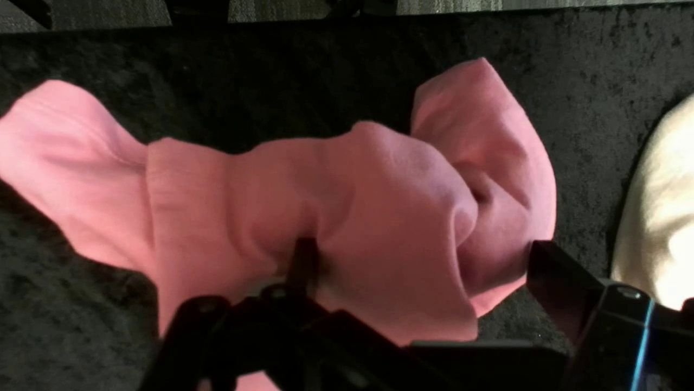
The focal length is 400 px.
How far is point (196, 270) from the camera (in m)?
0.141
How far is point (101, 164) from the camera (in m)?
0.147
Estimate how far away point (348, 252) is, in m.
0.137
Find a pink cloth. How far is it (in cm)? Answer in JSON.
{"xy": [423, 208], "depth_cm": 12.9}
